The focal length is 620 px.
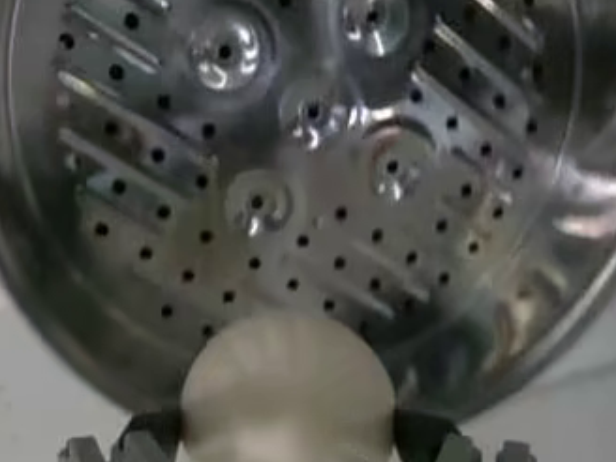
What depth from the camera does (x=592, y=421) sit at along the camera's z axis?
558mm

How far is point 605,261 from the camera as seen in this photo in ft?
0.92

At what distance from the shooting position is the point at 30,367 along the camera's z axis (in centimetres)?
43.8

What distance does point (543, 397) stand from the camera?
1.832ft

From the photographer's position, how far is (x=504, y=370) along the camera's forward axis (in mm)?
282

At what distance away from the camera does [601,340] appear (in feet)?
1.82
